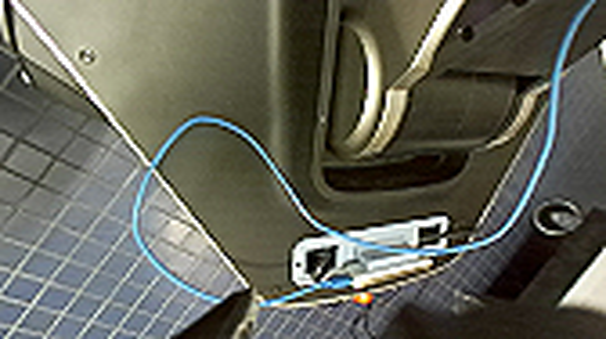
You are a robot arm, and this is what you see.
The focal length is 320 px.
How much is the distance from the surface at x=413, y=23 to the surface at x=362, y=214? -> 0.199 m.
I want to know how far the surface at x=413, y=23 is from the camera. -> 0.203 m.
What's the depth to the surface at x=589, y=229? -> 0.937 m.
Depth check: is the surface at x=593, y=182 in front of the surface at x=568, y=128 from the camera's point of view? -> No.
